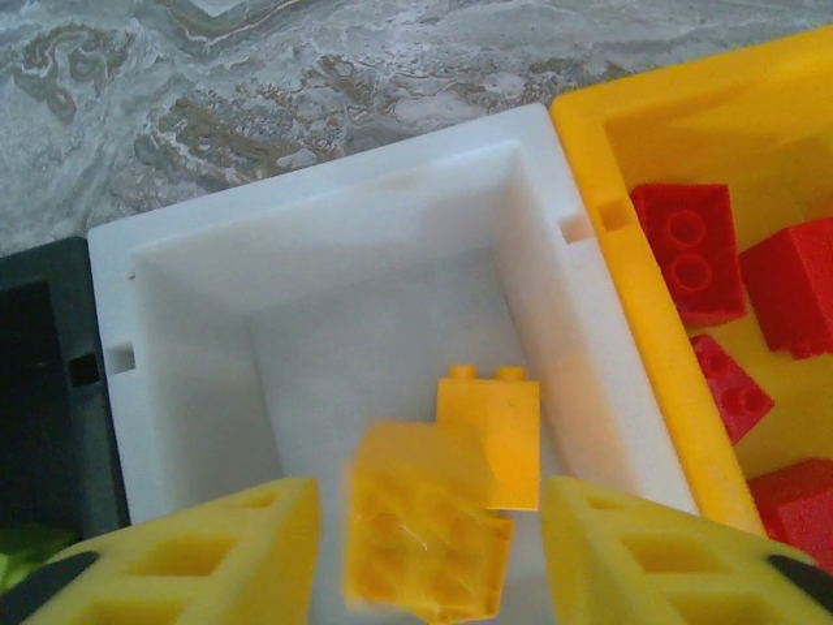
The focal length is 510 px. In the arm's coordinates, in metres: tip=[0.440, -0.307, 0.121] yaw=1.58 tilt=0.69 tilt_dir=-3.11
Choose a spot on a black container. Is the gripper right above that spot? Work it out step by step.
Black container: at (46, 391)
Spot straight below the gripper: (433, 484)
Gap right in the picture ≈ -0.150 m
Gap up in the picture ≈ 0.029 m
Picture right, in the arm's axes = (cos(yaw), sin(yaw)) = (cos(1.58), sin(1.58)) = (-0.009, 1.000)
Picture up, in the arm's axes = (-sin(yaw), cos(yaw)) = (-1.000, -0.009)
Move = gap right · picture right + gap up · picture up = -0.150 · (-0.009, 1.000) + 0.029 · (-1.000, -0.009) = (-0.028, -0.150) m
Target = tip + move = (0.440, -0.307) + (-0.028, -0.150) = (0.412, -0.457) m
Distance to move = √((-0.028)² + (-0.150)²) = 0.153 m
Lined up (within 0.02 m)? 0.153 ≥ 0.02, so no
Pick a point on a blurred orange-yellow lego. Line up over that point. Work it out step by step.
Blurred orange-yellow lego: at (423, 534)
Spot straight below the gripper: (433, 484)
Gap right in the picture ≈ -0.003 m
Gap up in the picture ≈ -0.013 m
Picture right, in the arm's axes = (cos(yaw), sin(yaw)) = (cos(1.58), sin(1.58)) = (-0.009, 1.000)
Picture up, in the arm's axes = (-sin(yaw), cos(yaw)) = (-1.000, -0.009)
Move = gap right · picture right + gap up · picture up = -0.003 · (-0.009, 1.000) + (-0.013) · (-1.000, -0.009) = (0.013, -0.003) m
Target = tip + move = (0.440, -0.307) + (0.013, -0.003) = (0.453, -0.310) m
Distance to move = √(0.013² + (-0.003)²) = 0.013 m
Lined up before moving (within 0.02 m)? 0.013 < 0.02, so yes
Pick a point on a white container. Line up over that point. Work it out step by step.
White container: at (327, 222)
Spot straight below the gripper: (433, 484)
Gap right in the picture ≈ -0.028 m
Gap up in the picture ≈ 0.069 m
Picture right, in the arm's axes = (cos(yaw), sin(yaw)) = (cos(1.58), sin(1.58)) = (-0.009, 1.000)
Picture up, in the arm's axes = (-sin(yaw), cos(yaw)) = (-1.000, -0.009)
Move = gap right · picture right + gap up · picture up = -0.028 · (-0.009, 1.000) + 0.069 · (-1.000, -0.009) = (-0.069, -0.029) m
Target = tip + move = (0.440, -0.307) + (-0.069, -0.029) = (0.371, -0.336) m
Distance to move = √((-0.069)² + (-0.029)²) = 0.075 m
Lined up before moving (within 0.02 m)? 0.075 ≥ 0.02, so no
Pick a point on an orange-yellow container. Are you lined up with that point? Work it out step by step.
Orange-yellow container: at (612, 171)
Spot straight below the gripper: (433, 484)
Gap right in the picture ≈ 0.044 m
Gap up in the picture ≈ 0.075 m
Picture right, in the arm's axes = (cos(yaw), sin(yaw)) = (cos(1.58), sin(1.58)) = (-0.009, 1.000)
Picture up, in the arm's axes = (-sin(yaw), cos(yaw)) = (-1.000, -0.009)
Move = gap right · picture right + gap up · picture up = 0.044 · (-0.009, 1.000) + 0.075 · (-1.000, -0.009) = (-0.075, 0.043) m
Target = tip + move = (0.440, -0.307) + (-0.075, 0.043) = (0.365, -0.264) m
Distance to move = √((-0.075)² + 0.043²) = 0.086 m
Lined up (within 0.02 m)? 0.086 ≥ 0.02, so no
